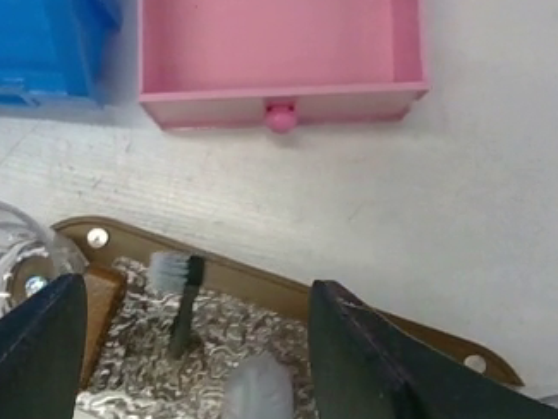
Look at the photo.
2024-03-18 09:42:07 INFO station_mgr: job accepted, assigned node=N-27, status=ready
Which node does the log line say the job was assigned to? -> The job was assigned to node N-27.
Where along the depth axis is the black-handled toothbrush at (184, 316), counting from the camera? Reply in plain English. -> Close to 27.7cm.
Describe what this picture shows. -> A gripper reaches over a brown-rimmed tray holding a small brush and other items, with a pink open box and a blue object on the pale surface beyond it.
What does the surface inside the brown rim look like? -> It has a mottled, speckled pattern of dark and light patches.
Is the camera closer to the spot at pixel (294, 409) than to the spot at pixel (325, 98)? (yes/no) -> Yes.
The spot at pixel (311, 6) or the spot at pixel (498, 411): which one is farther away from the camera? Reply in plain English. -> That would be the spot at pixel (311, 6).
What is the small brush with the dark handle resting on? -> It is resting on the brown-rimmed tray.
